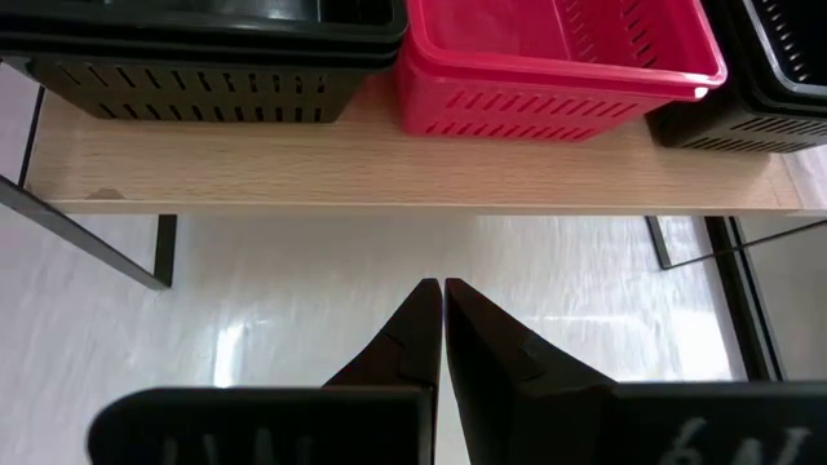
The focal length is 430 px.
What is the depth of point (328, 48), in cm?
11.7
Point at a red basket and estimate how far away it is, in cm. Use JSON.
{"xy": [521, 69], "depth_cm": 13.3}
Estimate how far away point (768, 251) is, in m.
0.403
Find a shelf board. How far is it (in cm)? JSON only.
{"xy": [113, 167], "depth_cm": 14.8}
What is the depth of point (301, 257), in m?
0.305
